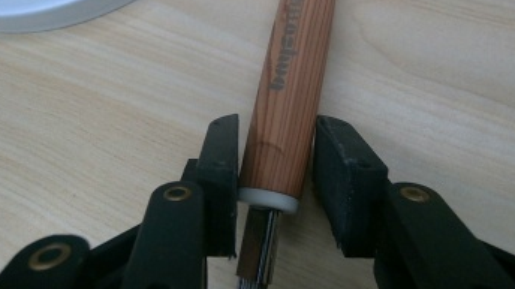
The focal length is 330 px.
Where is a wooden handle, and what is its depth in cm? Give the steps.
Location: (288, 95)
Opposite edges: (266, 60), (323, 71)
Size in the image = sqrt((323 - 266)**2 + (71 - 60)**2) = 58 px
True size ~ 1.7 cm
Depth = focal length * true size / size in the image = 330 * 1.7 / 58 = 9.7 cm
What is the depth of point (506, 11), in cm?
12.2
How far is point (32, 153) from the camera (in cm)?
13.4
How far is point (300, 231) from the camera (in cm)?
11.0
